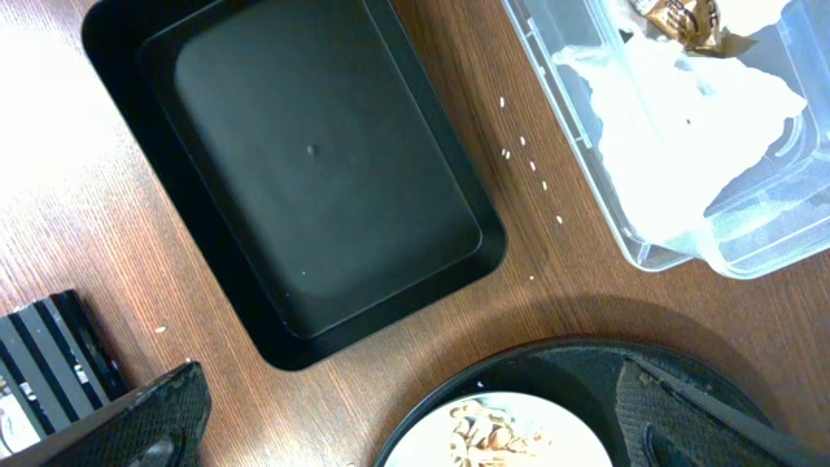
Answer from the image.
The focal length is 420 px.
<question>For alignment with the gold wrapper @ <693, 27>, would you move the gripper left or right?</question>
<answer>right</answer>
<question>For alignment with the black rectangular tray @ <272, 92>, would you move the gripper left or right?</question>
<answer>left</answer>
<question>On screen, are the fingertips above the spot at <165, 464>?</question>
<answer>yes</answer>
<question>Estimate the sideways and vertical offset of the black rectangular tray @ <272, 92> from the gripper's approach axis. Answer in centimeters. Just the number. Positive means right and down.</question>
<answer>-10.5, -3.1</answer>
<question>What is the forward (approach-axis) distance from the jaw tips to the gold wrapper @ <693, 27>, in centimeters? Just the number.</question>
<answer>25.5</answer>
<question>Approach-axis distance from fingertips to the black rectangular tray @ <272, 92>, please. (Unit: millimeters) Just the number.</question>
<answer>252</answer>
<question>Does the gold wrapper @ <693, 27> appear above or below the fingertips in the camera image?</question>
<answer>above</answer>
